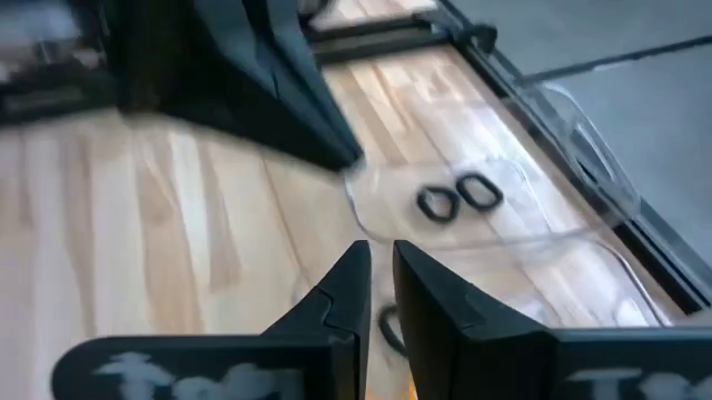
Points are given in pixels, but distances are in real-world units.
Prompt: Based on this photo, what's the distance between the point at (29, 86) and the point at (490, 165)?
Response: 0.587 m

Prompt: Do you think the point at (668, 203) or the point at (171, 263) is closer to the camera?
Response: the point at (171, 263)

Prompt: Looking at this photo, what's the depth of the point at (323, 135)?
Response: 0.123 m

